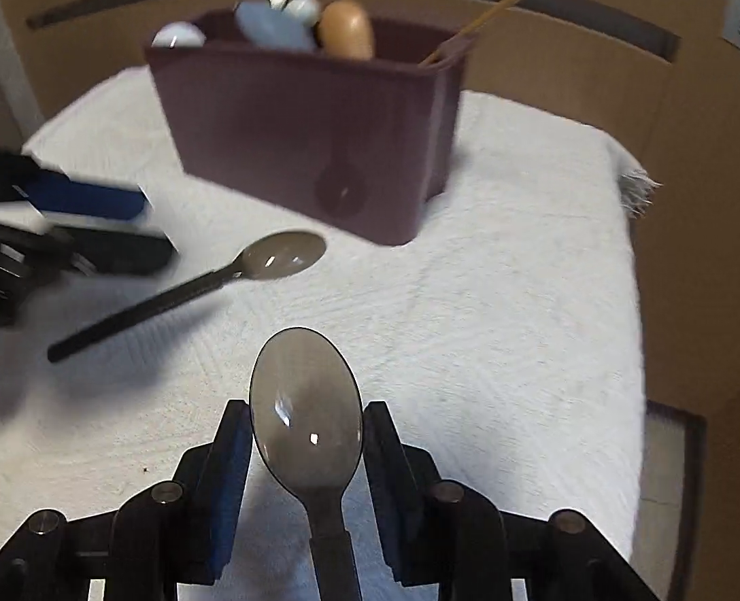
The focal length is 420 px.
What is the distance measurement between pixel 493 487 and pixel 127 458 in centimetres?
15.5

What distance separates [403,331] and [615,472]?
0.123 m

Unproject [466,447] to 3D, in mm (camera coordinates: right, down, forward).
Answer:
(41, 60, 164)

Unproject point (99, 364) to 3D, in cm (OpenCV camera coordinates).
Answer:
(-13.4, 3.2, 17.7)

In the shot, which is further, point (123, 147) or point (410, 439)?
point (123, 147)

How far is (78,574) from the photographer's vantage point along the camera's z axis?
0.174ft

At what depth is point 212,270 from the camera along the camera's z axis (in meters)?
0.216

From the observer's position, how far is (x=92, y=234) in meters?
0.119

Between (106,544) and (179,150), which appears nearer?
(106,544)

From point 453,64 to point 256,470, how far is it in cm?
19.0

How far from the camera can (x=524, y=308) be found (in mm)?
208

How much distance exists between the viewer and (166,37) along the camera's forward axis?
0.202 metres

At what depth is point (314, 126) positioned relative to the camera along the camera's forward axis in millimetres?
189

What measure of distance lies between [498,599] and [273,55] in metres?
0.204

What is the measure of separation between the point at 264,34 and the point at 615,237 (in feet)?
0.805

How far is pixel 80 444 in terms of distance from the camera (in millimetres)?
151

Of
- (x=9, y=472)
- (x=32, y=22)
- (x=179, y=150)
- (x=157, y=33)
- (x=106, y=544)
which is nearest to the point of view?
(x=106, y=544)

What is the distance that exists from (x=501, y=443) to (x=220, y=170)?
22.7 cm

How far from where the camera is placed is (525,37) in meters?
0.310

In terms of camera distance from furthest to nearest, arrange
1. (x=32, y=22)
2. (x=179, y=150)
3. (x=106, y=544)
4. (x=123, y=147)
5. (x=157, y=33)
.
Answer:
(x=32, y=22)
(x=123, y=147)
(x=179, y=150)
(x=157, y=33)
(x=106, y=544)

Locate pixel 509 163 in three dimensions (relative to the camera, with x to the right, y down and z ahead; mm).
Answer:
(106, -100, 288)

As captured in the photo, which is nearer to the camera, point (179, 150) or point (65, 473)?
point (65, 473)

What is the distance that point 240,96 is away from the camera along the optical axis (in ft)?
0.632
